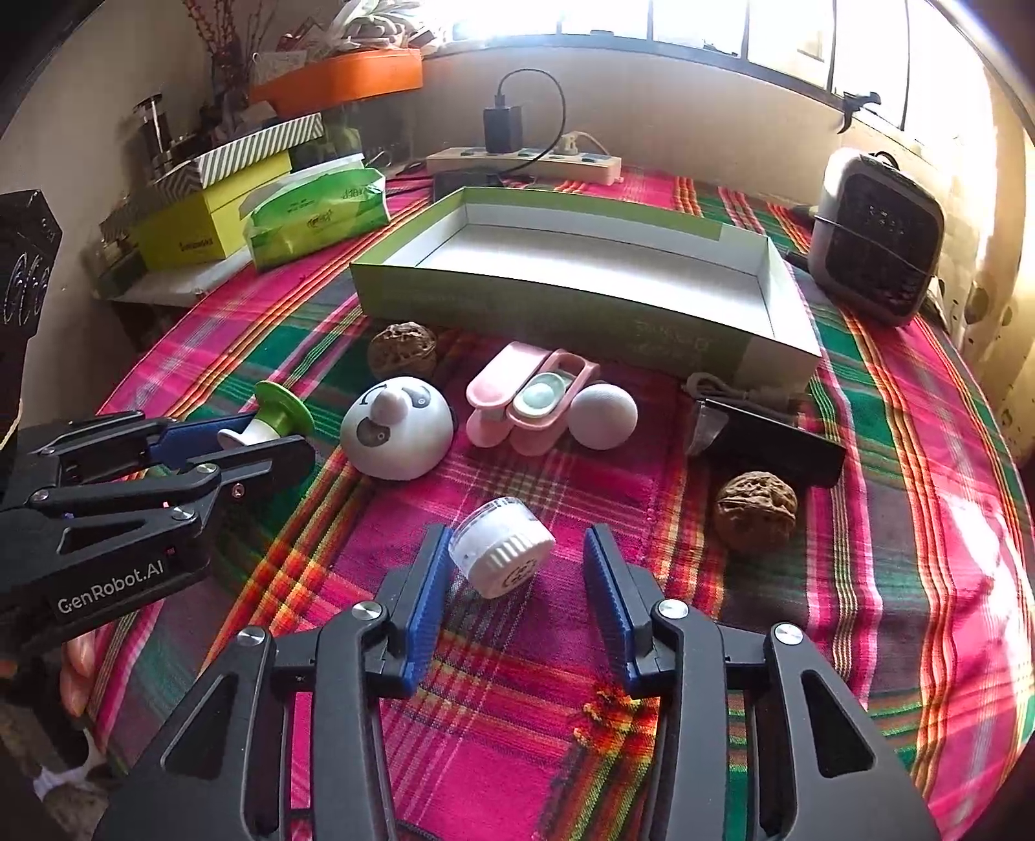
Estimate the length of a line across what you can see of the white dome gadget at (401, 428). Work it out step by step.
Actual span ≈ 4.3 cm
Edges: (350, 460), (446, 401)
Apparent span = √((446 − 350)² + (460 − 401)²) = 113 px
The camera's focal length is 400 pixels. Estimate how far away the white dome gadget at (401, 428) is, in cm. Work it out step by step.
Distance from the camera = focal length × actual span / apparent span = 400 × 4.3 / 113 = 15.2 cm
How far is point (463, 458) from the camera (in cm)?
15.2
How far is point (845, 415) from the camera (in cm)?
15.6
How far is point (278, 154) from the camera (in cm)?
33.8
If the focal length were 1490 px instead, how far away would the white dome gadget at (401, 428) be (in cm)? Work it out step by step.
Distance from the camera = focal length × actual span / apparent span = 1490 × 4.3 / 113 = 56.7 cm
